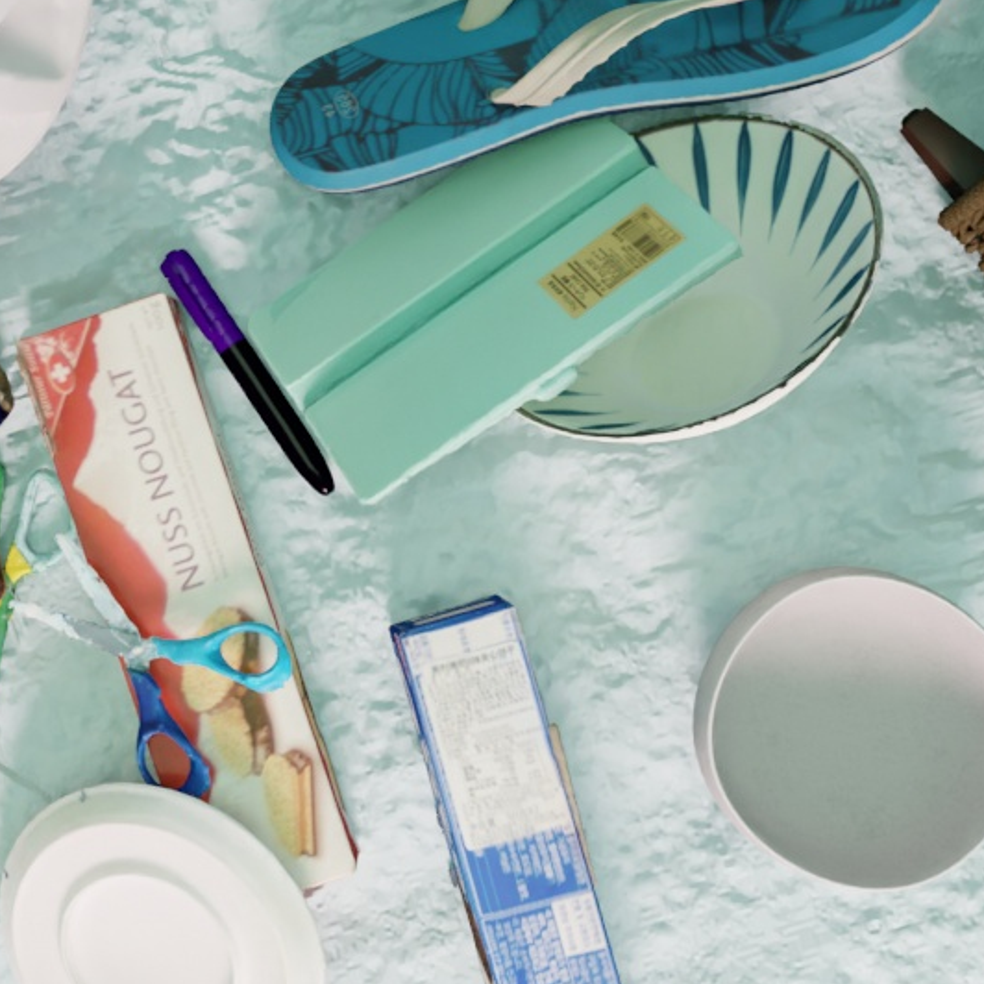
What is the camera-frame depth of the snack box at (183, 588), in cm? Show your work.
Edges: (116, 306), (311, 892)
True size parallel to the image plane ≈ 27.9 cm
Size in the image = sqrt((311 - 116)^2 + (892 - 306)^2) = 618 px
Focal length ≈ 1700 px
Depth = focal length * true size / size in the image = 1700 * 27.9 / 618 = 76.7 cm
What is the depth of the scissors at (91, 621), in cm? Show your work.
Edges: (23, 530), (234, 715)
True size parallel to the image plane ≈ 12.2 cm
Size in the image = sqrt((234 - 23)^2 + (715 - 530)^2) = 281 px
Depth = focal length * true size / size in the image = 1700 * 12.2 / 281 = 73.8 cm
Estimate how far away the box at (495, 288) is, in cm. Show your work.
Edges: (307, 426), (664, 175)
True size parallel to the image plane ≈ 18.7 cm
Size in the image = sqrt((664 - 307)^2 + (426 - 175)^2) = 436 px
Depth = focal length * true size / size in the image = 1700 * 18.7 / 436 = 72.9 cm
